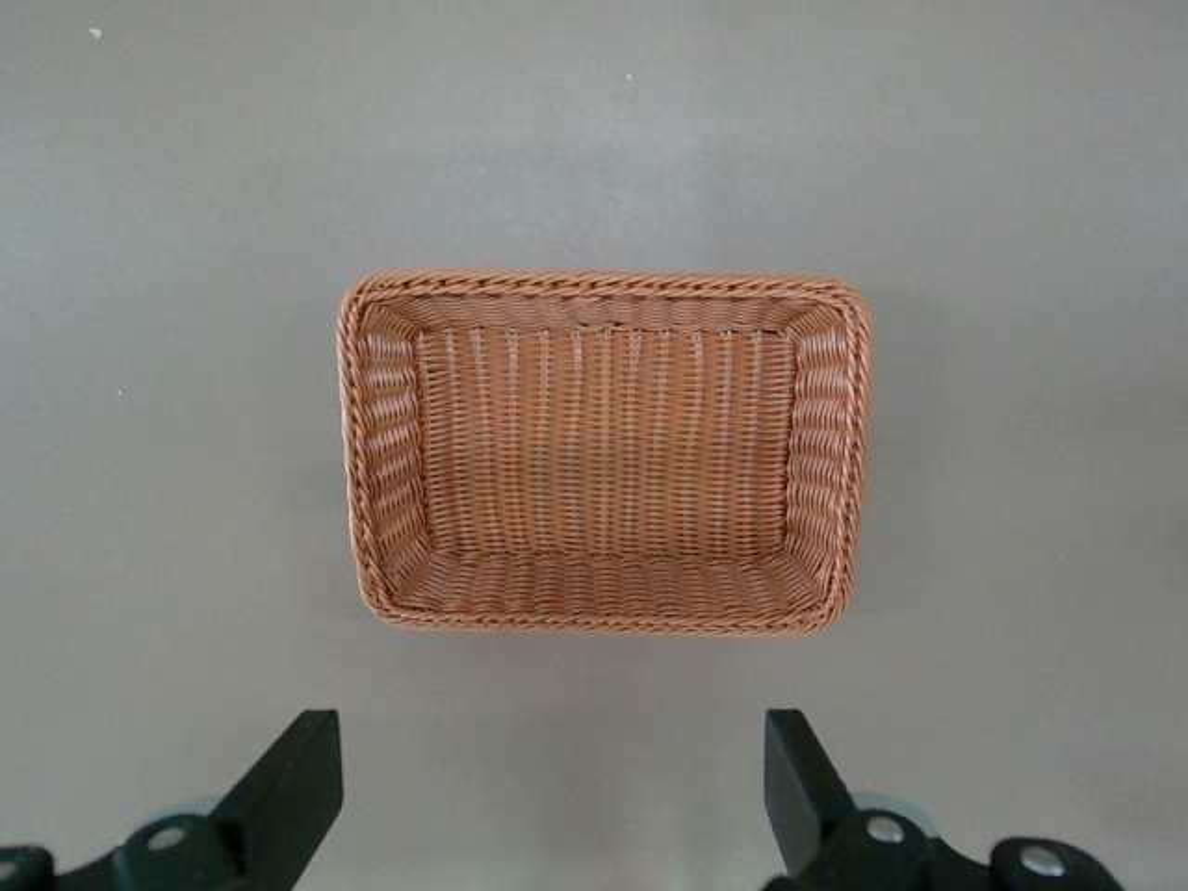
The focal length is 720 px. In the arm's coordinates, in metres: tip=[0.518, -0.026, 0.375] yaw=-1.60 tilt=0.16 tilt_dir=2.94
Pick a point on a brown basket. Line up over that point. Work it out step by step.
Brown basket: at (587, 450)
Going straight down, the gripper lands at: (598, 413)
Error right in the image ≈ -0.009 m
Error up in the image ≈ -0.026 m
Image right, in the arm's axes = (cos(yaw), sin(yaw)) = (cos(-1.60), sin(-1.60)) = (-0.029, -1.000)
Image up, in the arm's axes = (-sin(yaw), cos(yaw)) = (1.000, -0.029)
Move = error right · image right + error up · image up = -0.009 · (-0.029, -1.000) + (-0.026) · (1.000, -0.029) = (-0.026, 0.010) m
Target = tip + move = (0.518, -0.026) + (-0.026, 0.010) = (0.492, -0.016) m
Length of the move = √((-0.026)² + 0.010²) = 0.028 m
Lined up to begin with (within 0.02 m)? 0.028 ≥ 0.02, so no
